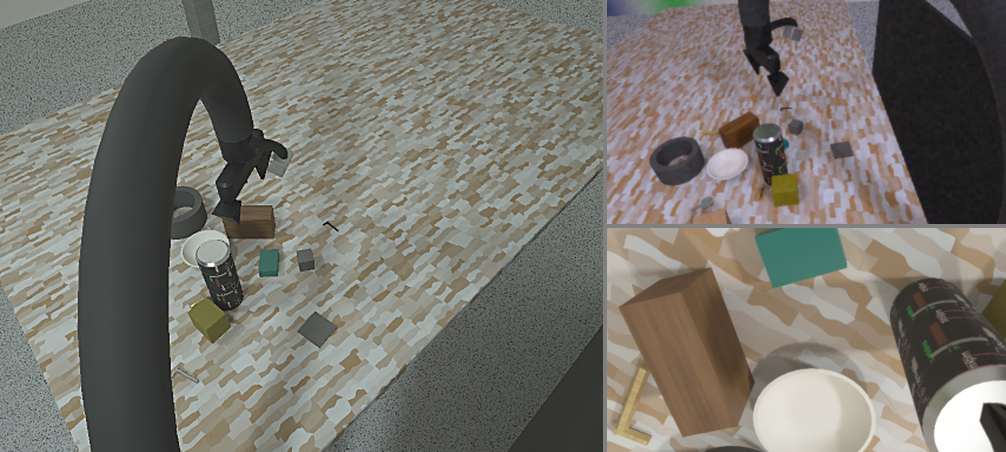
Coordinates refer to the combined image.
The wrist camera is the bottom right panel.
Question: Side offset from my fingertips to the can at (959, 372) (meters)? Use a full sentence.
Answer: The side-to-side move that centers the gripper on the can at (959, 372) is 0.059 meters right.

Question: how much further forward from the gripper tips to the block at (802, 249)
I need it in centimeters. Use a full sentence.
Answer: In the pointing direction, the distance still to close between the jaws and the block at (802, 249) is 16.5 centimeters.

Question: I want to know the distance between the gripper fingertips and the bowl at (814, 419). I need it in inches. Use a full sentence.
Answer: The separation between the fingertips and the bowl at (814, 419) measures 8.7 inches.

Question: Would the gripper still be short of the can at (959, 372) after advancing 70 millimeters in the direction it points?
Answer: No.

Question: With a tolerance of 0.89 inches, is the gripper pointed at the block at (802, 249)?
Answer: Yes.

